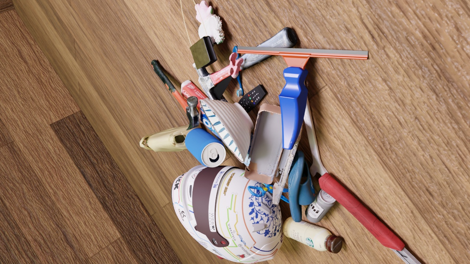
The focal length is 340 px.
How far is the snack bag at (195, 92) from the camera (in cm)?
100.6
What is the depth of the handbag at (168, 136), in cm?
111.5
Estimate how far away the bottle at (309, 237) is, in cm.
85.8
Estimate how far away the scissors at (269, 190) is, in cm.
85.6
